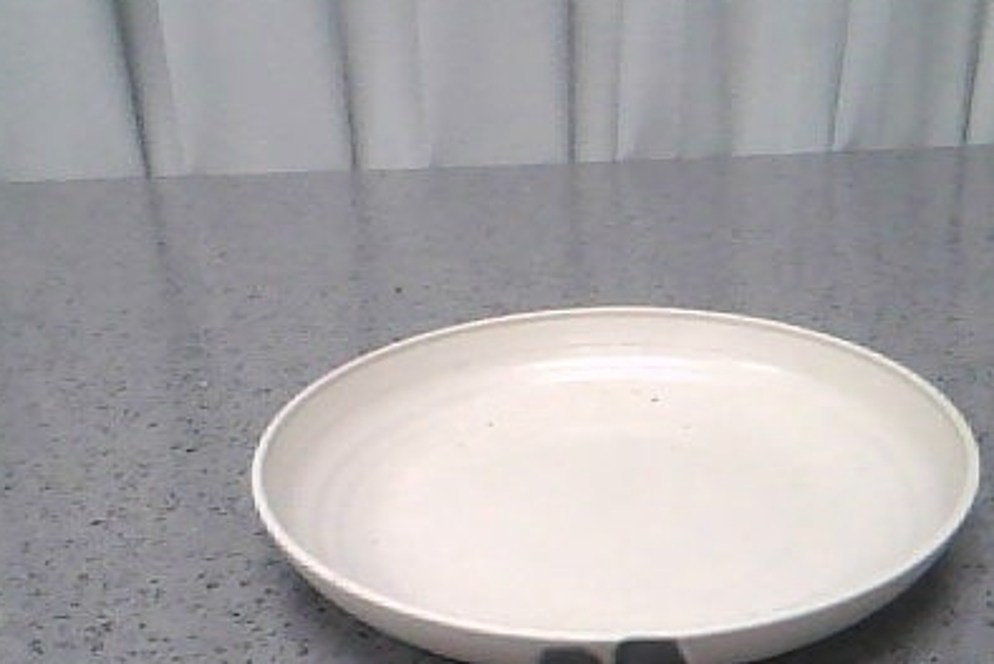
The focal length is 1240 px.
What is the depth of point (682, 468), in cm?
37.3
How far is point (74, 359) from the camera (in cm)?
48.2
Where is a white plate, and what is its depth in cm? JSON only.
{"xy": [594, 478], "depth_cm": 36.9}
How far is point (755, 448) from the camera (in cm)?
38.3
